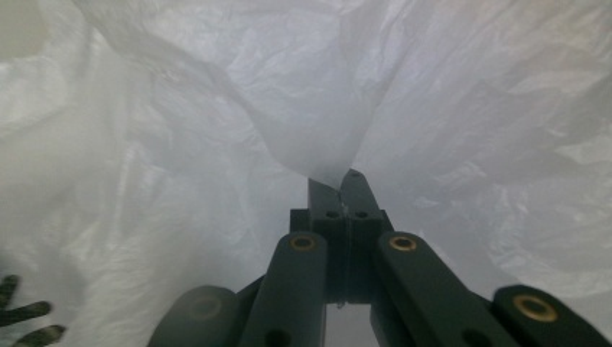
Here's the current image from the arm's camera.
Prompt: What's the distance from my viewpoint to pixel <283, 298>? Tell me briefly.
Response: It's 0.056 metres away.

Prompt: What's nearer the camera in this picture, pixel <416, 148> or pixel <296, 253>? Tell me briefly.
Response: It's pixel <296, 253>.

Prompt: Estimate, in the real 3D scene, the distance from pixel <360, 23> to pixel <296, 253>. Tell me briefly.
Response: They're about 0.165 metres apart.

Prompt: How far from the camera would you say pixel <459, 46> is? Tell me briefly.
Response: Roughly 0.192 metres from the viewpoint.

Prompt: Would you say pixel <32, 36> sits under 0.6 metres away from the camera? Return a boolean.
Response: True

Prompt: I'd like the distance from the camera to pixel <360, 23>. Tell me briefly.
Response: 0.189 metres from the camera.

